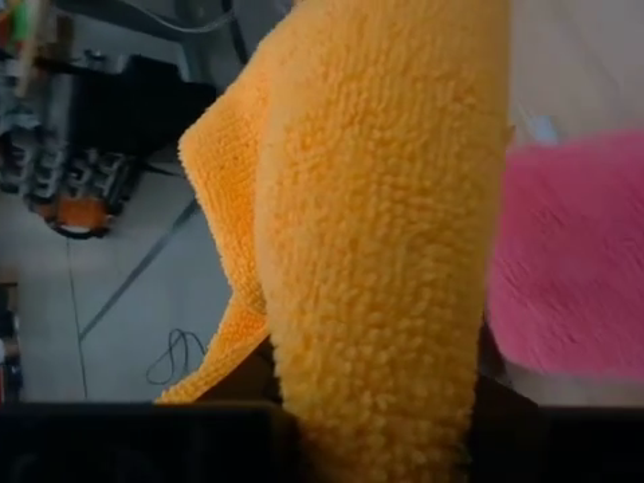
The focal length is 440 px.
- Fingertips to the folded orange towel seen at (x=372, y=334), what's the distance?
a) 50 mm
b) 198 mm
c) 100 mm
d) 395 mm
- a
